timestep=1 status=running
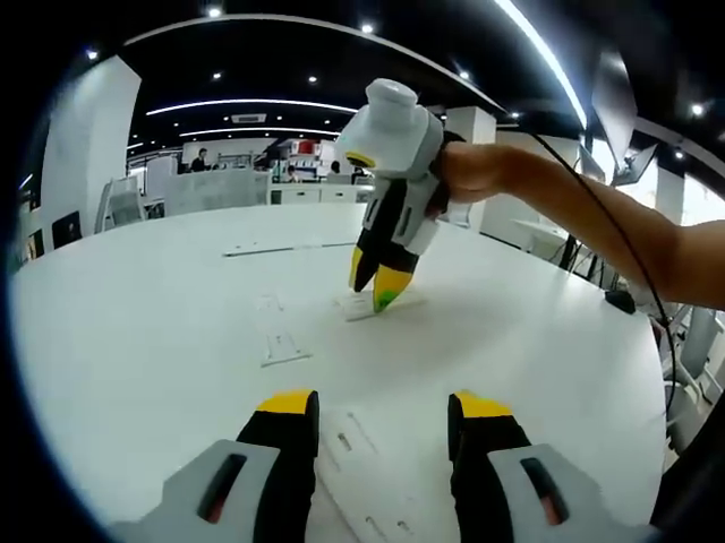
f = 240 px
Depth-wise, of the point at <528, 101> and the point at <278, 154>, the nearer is the point at <528, 101>.
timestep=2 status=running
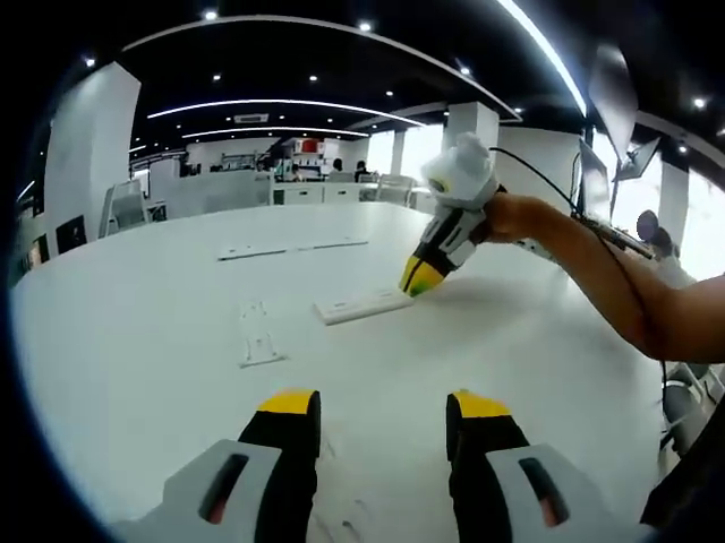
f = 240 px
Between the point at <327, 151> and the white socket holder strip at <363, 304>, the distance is 652.3 centimetres.
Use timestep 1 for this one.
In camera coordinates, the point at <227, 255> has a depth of 32.5 centimetres.
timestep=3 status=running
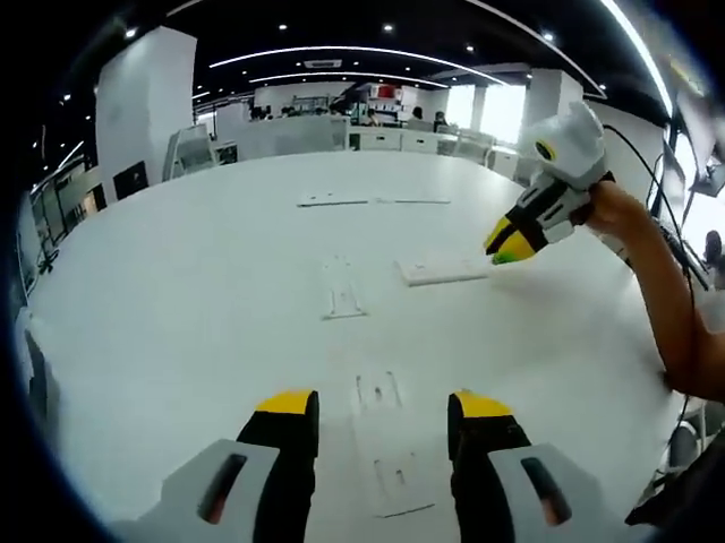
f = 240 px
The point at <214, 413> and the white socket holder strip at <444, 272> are 25.1 centimetres apart.
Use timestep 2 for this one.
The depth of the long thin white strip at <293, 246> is 41.1 centimetres.
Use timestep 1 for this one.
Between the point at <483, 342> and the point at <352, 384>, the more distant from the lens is the point at <483, 342>.
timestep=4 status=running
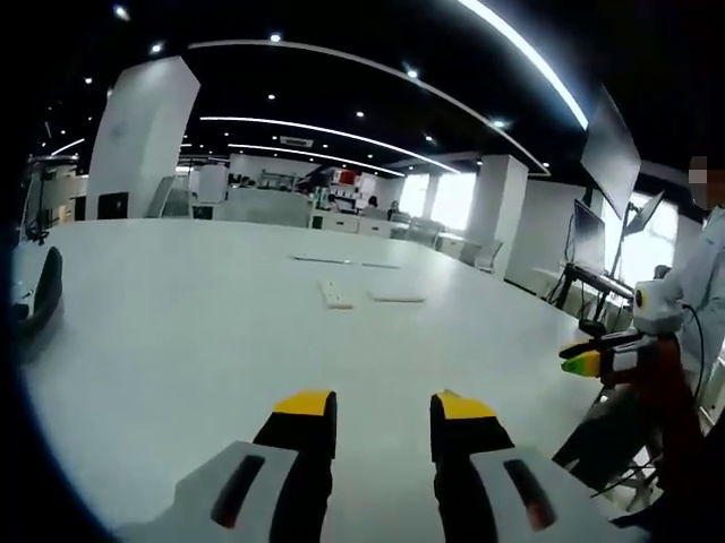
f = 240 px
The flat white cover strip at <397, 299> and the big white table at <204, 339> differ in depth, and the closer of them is the big white table.
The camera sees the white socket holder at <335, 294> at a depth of 37.2 centimetres.
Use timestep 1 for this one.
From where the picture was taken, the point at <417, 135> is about 16.1 centimetres away.
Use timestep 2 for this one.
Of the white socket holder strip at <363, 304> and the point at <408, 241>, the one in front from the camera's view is the white socket holder strip at <363, 304>.
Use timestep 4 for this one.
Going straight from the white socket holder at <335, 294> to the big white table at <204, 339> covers 21.8 centimetres.
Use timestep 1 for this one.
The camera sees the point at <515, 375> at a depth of 16.2 centimetres.
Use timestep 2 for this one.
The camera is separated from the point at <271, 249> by 38.9 centimetres.
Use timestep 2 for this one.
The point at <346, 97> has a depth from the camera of 389.1 centimetres.
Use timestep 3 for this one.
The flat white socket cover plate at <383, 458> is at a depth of 11.2 centimetres.
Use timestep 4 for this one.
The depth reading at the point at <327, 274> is 46.8 centimetres.
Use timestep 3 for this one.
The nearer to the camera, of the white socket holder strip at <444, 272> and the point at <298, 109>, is the white socket holder strip at <444, 272>.
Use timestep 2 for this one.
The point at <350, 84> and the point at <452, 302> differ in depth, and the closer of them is the point at <452, 302>.
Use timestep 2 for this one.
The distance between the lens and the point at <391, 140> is 554.3 centimetres.
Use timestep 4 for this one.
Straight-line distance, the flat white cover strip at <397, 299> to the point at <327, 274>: 15.2 centimetres.
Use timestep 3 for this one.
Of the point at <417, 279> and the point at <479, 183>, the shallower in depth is the point at <417, 279>.
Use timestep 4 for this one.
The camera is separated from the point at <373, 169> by 560.9 centimetres.
